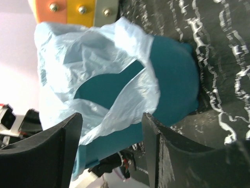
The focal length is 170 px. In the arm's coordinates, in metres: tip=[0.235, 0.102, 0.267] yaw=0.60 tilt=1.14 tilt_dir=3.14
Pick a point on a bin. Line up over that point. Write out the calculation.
Bin: at (172, 78)
Going straight down, the gripper lands at: (128, 111)
Gap right in the image ≈ -0.067 m, ignoring height (the point only appears right of the landing spot because of the viewpoint)
Gap up in the image ≈ 0.002 m
Image right, in the arm's axes = (cos(yaw), sin(yaw)) = (cos(0.60), sin(0.60)) = (0.825, 0.565)
Image up, in the arm's axes = (-sin(yaw), cos(yaw)) = (-0.565, 0.825)
Move = gap right × image right + gap up × image up = -0.067 × (0.825, 0.565) + 0.002 × (-0.565, 0.825) = (-0.056, -0.036) m
New position = tip + move = (0.235, 0.102) + (-0.056, -0.036) = (0.179, 0.066) m
Length of the move = √((-0.056)² + (-0.036)²) = 0.067 m
Lined up already (within 0.02 m)? 0.067 ≥ 0.02, so no
